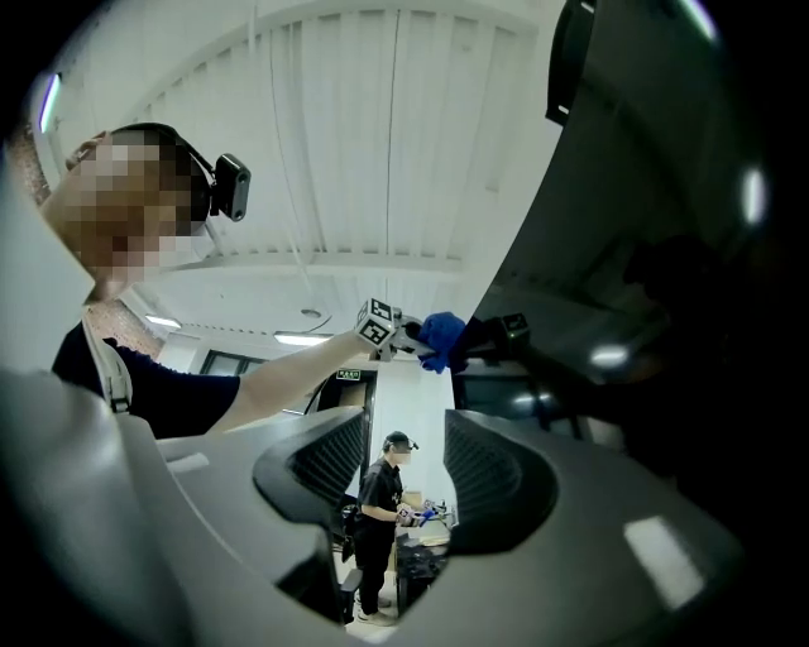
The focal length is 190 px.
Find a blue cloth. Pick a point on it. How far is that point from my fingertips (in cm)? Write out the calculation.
Where the fingertips would meet: at (394, 409), depth ≈ 10.7 cm
Blue cloth: at (443, 338), depth ≈ 42.2 cm
Ahead = object depth − fingertip depth = 42.2 − 10.7 = 31.5 cm
Right of the fingertips ≈ 8.9 cm
Down from the fingertips ≈ -1.1 cm
Straight-line distance = √(ahead² + right² + down²) = √(31.5² + 8.9² + (-1.1)²) = 32.8 cm
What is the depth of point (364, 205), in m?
1.270
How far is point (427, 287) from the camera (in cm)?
194.0
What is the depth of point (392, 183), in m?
1.151
